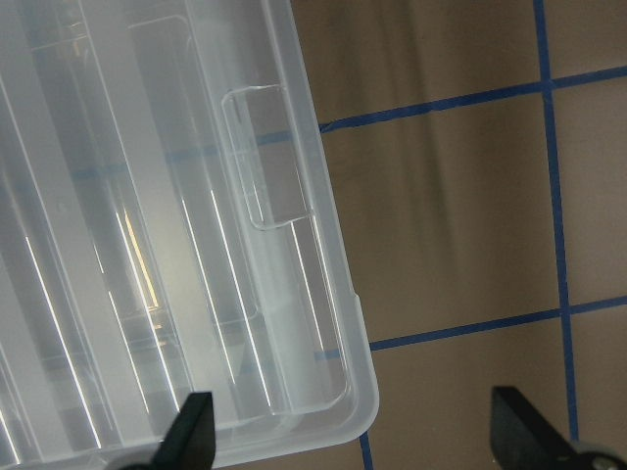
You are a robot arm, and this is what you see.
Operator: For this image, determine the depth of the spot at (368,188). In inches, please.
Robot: 18.4 in
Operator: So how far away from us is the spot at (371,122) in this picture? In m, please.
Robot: 0.455 m
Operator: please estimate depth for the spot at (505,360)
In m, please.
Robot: 0.506 m
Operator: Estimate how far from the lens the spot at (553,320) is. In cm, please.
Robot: 49.8 cm
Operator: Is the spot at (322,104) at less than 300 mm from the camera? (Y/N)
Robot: N
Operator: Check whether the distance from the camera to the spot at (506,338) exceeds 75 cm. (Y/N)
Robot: N
